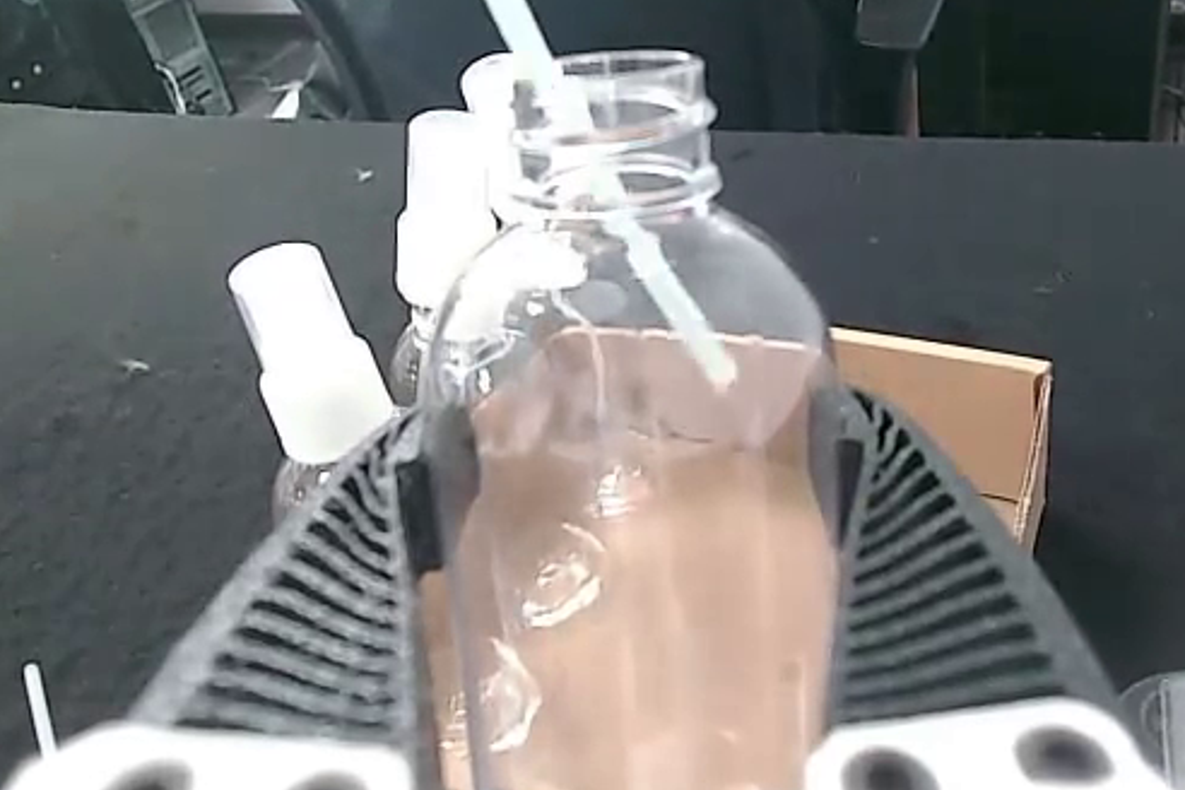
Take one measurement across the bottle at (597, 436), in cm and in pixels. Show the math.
Physical size: about 3.6 cm
Edges: (473, 438), (820, 433)
Size in the image = sqrt((820 - 473)^2 + (438 - 433)^2) = 347 px
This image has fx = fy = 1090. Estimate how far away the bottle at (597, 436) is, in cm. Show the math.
Distance = focal length * physical size / size in the image = 1090 * 3.6 / 347 = 11.3 cm
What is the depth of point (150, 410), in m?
0.392
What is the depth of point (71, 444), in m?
0.384
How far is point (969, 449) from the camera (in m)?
0.302
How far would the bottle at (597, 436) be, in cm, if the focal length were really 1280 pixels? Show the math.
Distance = focal length * physical size / size in the image = 1280 * 3.6 / 347 = 13.3 cm
